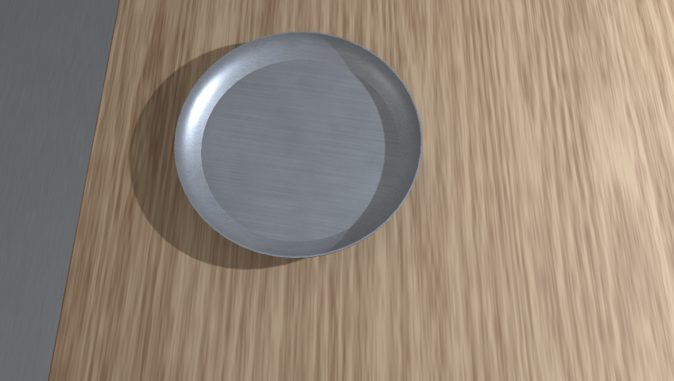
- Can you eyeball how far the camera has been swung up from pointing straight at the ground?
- 19°
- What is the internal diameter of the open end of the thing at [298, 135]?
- 16.5 cm
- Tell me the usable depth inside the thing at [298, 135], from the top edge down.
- 1.5 cm
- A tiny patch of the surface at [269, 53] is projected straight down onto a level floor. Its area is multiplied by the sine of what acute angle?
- 52°
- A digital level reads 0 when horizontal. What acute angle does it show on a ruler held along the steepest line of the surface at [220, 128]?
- 0°
